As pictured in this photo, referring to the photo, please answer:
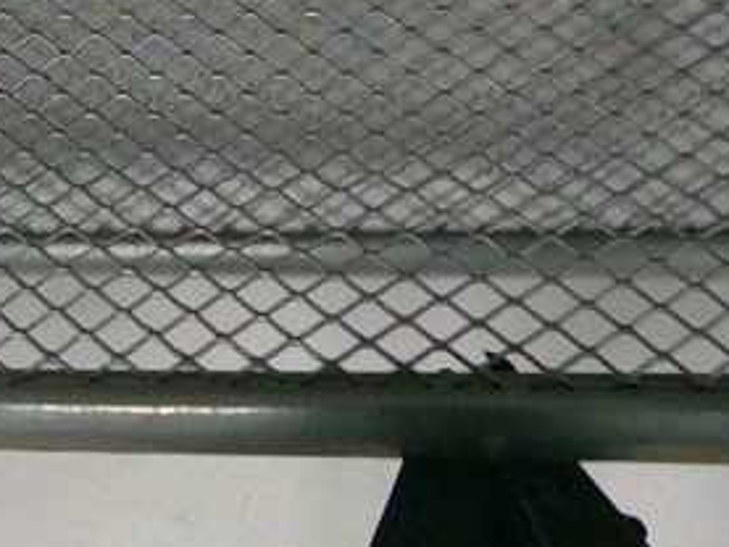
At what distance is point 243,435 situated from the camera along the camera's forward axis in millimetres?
88

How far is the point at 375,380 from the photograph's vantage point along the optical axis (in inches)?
3.51

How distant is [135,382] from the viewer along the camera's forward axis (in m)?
0.089

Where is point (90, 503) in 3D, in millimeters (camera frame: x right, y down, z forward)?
(-49, 41, 193)

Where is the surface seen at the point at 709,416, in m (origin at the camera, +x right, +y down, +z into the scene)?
(0.028, 0.011, 0.086)

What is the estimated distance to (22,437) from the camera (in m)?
0.088

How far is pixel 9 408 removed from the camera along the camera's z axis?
8.7 cm

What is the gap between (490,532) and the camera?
0.082 meters

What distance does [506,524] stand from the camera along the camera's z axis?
0.272ft

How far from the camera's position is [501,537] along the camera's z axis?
0.083 meters

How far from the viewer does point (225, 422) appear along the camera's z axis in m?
0.087
